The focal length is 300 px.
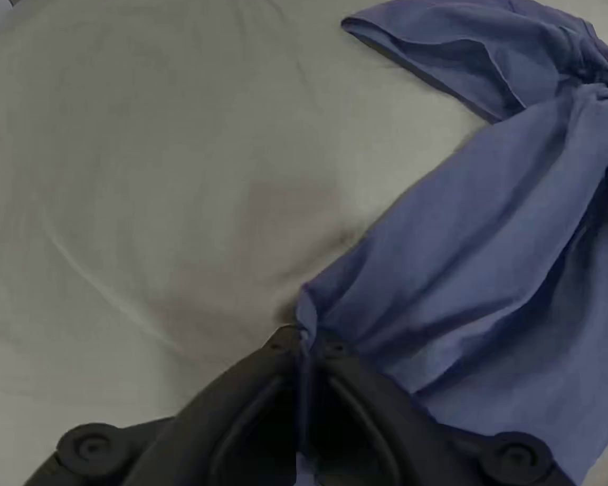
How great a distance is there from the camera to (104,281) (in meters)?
0.131

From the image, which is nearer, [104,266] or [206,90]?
[104,266]

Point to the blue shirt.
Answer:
(514,226)

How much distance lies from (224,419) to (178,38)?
253 mm

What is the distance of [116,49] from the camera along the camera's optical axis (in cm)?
19.3

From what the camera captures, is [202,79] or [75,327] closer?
[75,327]

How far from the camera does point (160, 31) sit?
195mm

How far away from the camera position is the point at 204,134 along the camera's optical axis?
0.493ft

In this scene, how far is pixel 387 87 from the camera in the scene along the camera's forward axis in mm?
160

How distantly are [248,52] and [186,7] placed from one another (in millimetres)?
126

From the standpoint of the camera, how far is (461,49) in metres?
0.159

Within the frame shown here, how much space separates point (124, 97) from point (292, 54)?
121 mm

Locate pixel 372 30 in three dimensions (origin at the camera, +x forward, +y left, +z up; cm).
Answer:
(17.0, -4.8, 14.8)

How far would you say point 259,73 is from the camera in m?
0.165

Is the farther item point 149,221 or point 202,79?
point 202,79

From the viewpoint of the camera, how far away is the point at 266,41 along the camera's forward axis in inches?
6.98

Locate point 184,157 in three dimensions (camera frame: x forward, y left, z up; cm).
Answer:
(14.6, 6.4, 4.4)

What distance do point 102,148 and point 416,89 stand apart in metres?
0.199
